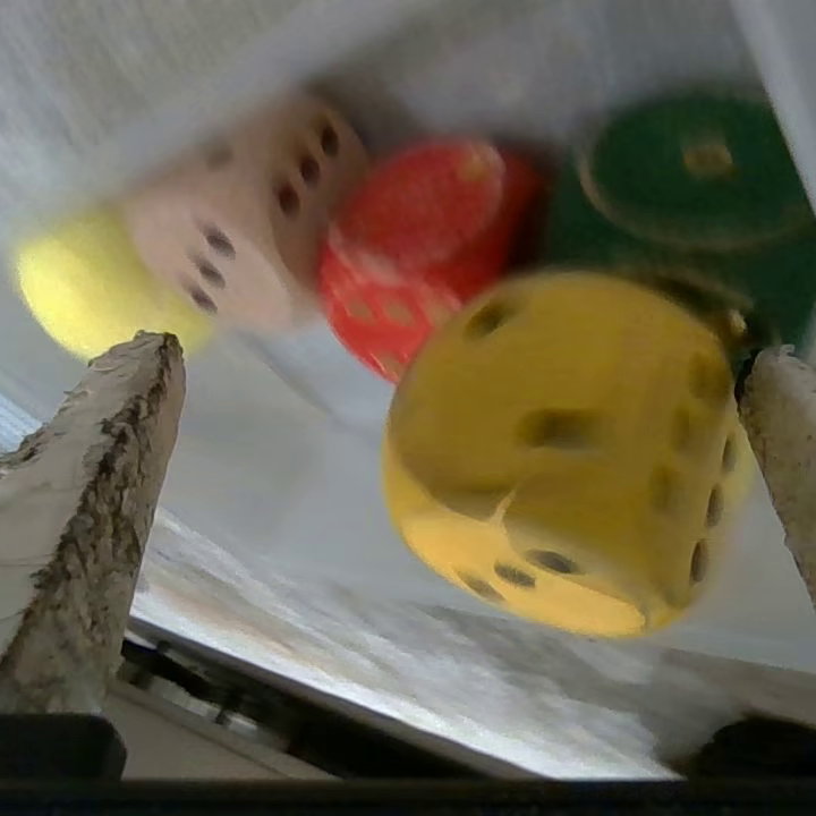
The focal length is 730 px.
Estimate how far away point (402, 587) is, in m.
0.546
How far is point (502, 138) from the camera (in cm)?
18.0
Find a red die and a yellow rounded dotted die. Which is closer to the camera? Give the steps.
Red die: at (426, 224), depth ~ 16.1 cm
Yellow rounded dotted die: at (94, 296), depth ~ 21.9 cm
Compare the depths: 16.1 < 21.9
Answer: red die
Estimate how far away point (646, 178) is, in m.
0.145
